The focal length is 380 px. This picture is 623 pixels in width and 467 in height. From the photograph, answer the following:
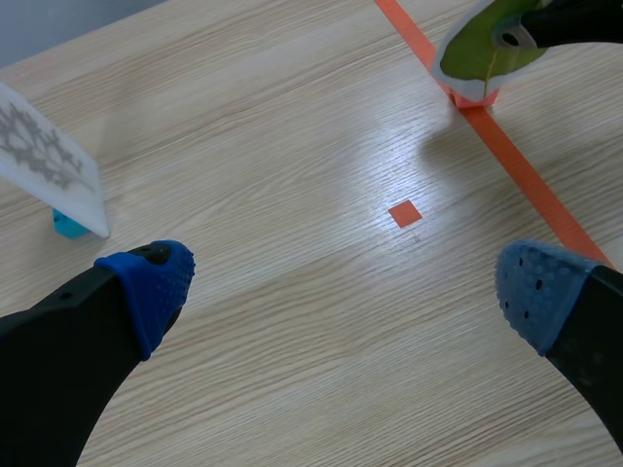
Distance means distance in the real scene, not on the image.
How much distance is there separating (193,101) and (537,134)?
1.068 feet

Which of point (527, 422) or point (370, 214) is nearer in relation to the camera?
point (527, 422)

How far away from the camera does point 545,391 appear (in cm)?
24.9

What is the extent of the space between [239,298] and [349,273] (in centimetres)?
9.0

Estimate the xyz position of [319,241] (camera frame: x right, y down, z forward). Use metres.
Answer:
(0.004, 0.001, 0.314)

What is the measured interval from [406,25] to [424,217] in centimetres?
21.4

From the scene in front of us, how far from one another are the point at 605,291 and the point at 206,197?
0.318 meters

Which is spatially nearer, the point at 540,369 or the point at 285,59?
the point at 540,369

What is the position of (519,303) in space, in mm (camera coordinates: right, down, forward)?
(50, 15, 94)

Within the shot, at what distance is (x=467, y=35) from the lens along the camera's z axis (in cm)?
26.0

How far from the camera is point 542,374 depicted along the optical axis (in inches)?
9.96

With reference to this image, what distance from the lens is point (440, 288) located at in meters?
0.284

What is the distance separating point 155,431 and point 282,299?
134mm

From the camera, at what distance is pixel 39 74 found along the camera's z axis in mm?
445

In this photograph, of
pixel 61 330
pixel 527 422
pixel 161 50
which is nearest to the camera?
pixel 61 330

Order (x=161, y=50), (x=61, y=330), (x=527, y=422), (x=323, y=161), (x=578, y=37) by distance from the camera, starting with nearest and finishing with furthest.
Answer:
(x=61, y=330)
(x=578, y=37)
(x=527, y=422)
(x=323, y=161)
(x=161, y=50)

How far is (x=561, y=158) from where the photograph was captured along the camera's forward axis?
1.004ft

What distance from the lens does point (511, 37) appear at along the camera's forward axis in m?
0.251

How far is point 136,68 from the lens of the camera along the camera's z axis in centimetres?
42.4

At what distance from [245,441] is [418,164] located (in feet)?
0.831

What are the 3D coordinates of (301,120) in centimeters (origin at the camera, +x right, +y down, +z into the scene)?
(-1.3, -11.4, 36.2)

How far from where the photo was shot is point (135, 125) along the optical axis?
393mm

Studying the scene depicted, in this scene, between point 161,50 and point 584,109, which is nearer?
point 584,109
